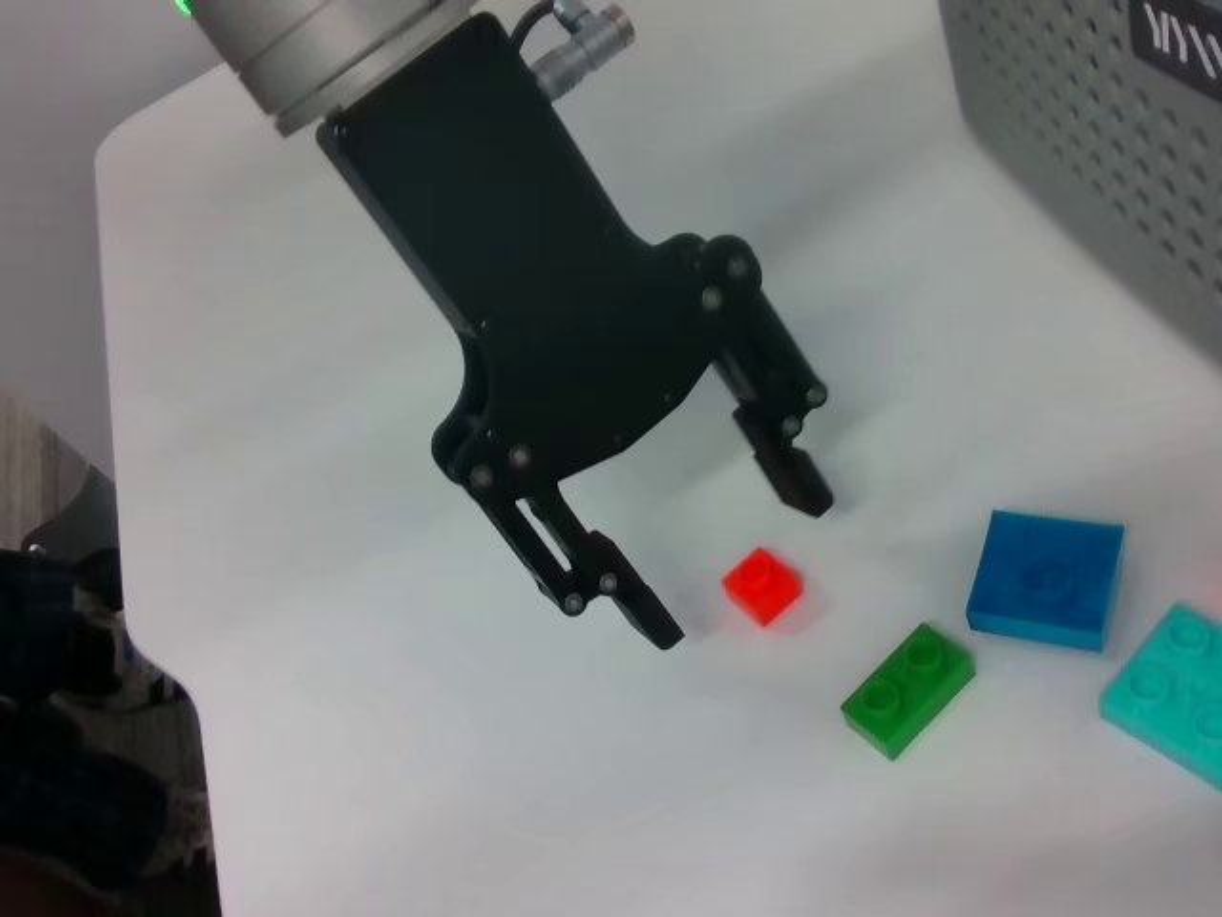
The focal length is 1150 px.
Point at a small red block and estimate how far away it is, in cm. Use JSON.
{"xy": [760, 583], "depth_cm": 31.8}
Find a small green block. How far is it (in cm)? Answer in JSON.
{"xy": [898, 702], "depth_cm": 28.2}
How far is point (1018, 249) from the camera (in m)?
0.37
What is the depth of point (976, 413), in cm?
33.7
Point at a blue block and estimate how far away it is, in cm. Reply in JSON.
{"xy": [1045, 577], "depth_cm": 28.8}
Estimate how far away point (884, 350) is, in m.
0.36
